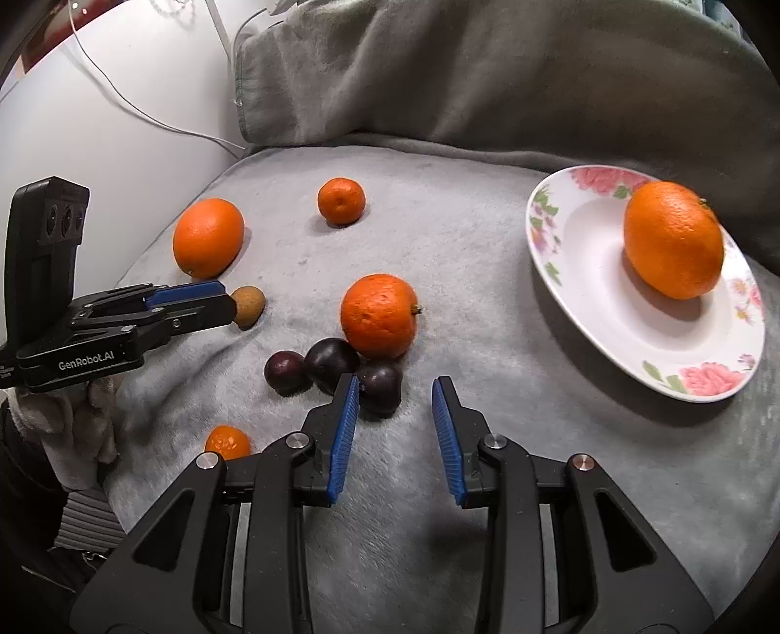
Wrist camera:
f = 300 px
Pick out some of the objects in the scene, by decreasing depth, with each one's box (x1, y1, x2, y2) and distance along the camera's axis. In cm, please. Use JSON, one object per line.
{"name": "orange fruit", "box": [317, 178, 366, 225], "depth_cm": 20.8}
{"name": "orange fruit", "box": [173, 198, 244, 279], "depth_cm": 20.5}
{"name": "dark purple plum", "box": [264, 351, 312, 396], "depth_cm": 13.6}
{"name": "dark purple plum", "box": [305, 337, 360, 395], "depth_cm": 13.4}
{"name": "orange fruit", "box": [341, 274, 421, 358], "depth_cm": 12.6}
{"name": "dark purple plum", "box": [357, 360, 403, 416], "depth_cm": 12.1}
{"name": "orange fruit", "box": [204, 425, 252, 460], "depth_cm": 11.6}

